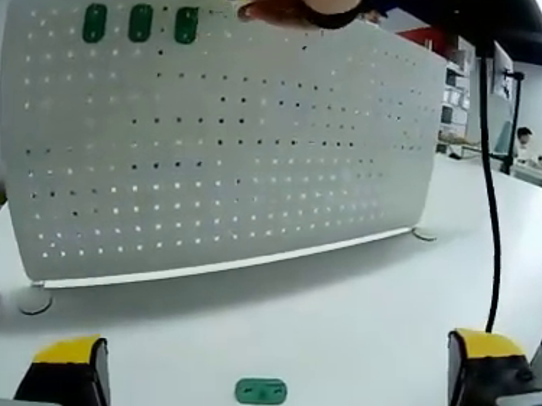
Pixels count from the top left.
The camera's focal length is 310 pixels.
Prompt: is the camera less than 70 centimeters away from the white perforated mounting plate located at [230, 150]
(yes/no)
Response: Yes

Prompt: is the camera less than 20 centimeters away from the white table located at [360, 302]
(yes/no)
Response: No

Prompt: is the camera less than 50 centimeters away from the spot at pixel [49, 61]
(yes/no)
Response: Yes

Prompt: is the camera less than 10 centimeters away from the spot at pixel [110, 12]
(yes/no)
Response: No

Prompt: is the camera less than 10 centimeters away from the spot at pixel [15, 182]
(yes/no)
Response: No

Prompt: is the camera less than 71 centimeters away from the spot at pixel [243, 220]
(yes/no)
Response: Yes

